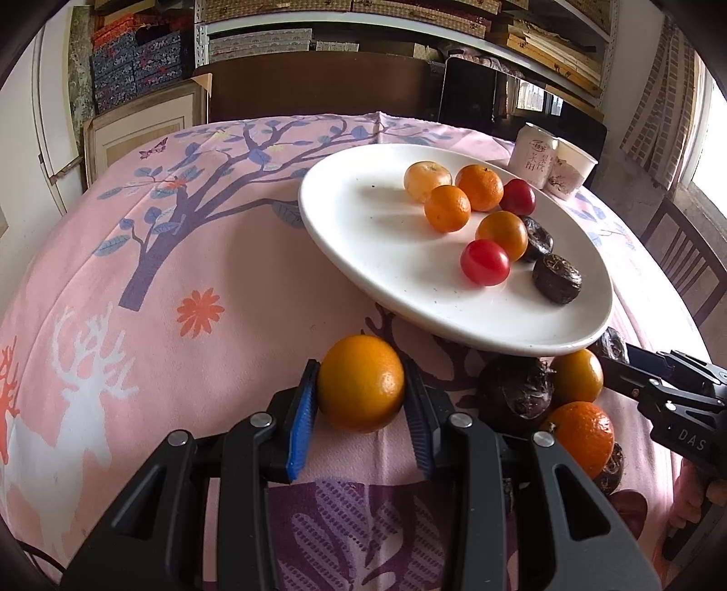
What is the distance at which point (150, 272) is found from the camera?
0.524 ft

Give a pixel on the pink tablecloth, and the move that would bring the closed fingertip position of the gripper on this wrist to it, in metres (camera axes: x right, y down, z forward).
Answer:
(182, 273), offset (-0.120, -0.052, 0.032)

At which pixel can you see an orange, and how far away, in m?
(360,383), 0.097 m

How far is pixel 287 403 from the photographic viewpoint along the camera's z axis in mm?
89

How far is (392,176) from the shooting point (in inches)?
9.99

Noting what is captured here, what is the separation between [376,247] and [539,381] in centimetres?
12.7

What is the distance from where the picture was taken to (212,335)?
13.6cm

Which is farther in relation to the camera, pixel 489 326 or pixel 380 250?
pixel 380 250

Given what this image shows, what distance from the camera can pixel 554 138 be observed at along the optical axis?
0.267 m

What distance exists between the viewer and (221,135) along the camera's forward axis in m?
0.336

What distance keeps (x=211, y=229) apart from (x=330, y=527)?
21.0cm

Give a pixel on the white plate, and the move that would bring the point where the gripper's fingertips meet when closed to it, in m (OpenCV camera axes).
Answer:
[364, 237], offset (0.003, -0.078, 0.059)

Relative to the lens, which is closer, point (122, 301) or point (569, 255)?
point (122, 301)

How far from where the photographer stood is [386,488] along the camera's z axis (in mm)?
99

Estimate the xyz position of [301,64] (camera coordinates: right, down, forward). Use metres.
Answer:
(-0.206, -0.834, 0.719)

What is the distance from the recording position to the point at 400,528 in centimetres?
8.7

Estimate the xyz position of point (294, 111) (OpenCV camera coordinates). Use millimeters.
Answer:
(-240, -689, 837)

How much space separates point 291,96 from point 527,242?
100.5 cm

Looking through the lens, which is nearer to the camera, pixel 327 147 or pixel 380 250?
pixel 380 250

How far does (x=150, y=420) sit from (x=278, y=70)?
3.576ft
